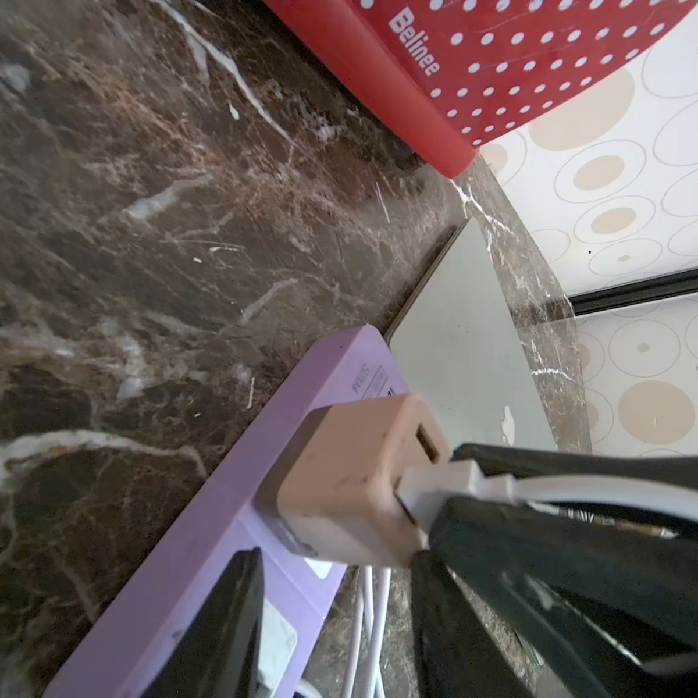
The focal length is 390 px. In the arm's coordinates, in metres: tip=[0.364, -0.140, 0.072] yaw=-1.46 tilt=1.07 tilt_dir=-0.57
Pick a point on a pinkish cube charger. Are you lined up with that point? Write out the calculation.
Pinkish cube charger: at (353, 478)
Spot straight below the gripper: (196, 541)
Offset right in the picture ≈ -0.002 m
Offset up in the picture ≈ 0.019 m
Picture right, in the arm's axes = (cos(yaw), sin(yaw)) = (cos(-1.46), sin(-1.46)) = (0.111, -0.994)
Picture up, in the arm's axes = (-sin(yaw), cos(yaw)) = (0.994, 0.111)
Move = offset right × picture right + offset up × picture up = -0.002 × (0.111, -0.994) + 0.019 × (0.994, 0.111) = (0.019, 0.004) m
New position = tip + move = (0.364, -0.140) + (0.019, 0.004) = (0.383, -0.136) m
Length of the move = √(0.019² + 0.004²) = 0.019 m
Lined up (within 0.02 m)? 0.019 < 0.02, so yes
